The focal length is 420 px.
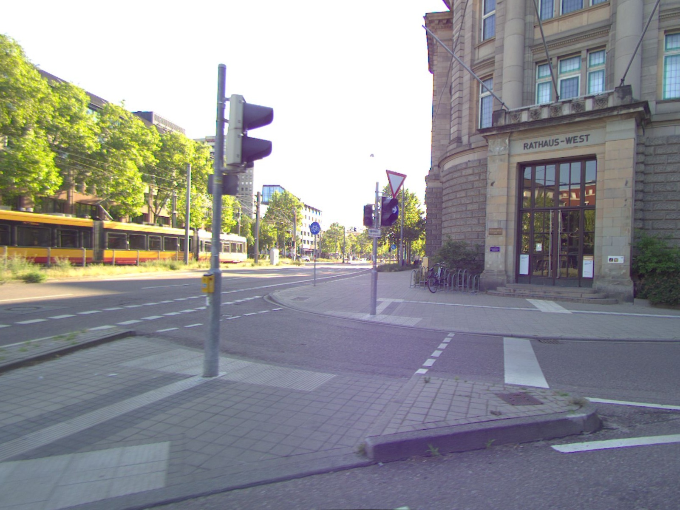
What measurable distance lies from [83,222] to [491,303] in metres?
29.3

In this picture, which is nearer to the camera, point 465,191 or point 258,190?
point 465,191

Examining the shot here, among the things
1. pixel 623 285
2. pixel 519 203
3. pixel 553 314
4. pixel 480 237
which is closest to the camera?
pixel 553 314

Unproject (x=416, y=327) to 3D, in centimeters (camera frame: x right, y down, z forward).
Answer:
(167, 151, 893)

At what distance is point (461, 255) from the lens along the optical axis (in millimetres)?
18904

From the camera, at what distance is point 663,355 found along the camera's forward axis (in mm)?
6590

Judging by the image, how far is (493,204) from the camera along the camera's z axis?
17887 mm

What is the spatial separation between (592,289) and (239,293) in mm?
12986

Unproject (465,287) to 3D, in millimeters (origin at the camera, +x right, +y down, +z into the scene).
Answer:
(5662, 1392, 18413)

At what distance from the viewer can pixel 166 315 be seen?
9.34m

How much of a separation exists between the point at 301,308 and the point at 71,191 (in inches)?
2313

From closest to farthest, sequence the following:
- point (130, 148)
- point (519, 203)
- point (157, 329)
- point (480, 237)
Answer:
point (157, 329)
point (519, 203)
point (480, 237)
point (130, 148)

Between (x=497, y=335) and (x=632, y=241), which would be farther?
(x=632, y=241)

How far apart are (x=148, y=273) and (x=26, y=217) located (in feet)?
38.3

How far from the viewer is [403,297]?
14292 millimetres

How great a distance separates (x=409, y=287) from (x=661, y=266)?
30.0ft

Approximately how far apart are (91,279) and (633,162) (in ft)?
70.7

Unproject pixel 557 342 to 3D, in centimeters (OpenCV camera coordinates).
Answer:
(410, 159, 758)

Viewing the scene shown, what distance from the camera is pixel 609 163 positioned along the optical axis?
15.1 metres

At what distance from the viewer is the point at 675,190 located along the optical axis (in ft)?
49.0

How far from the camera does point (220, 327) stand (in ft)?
26.7

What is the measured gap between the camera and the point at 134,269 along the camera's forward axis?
22.2 m

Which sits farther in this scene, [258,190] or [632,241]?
[258,190]
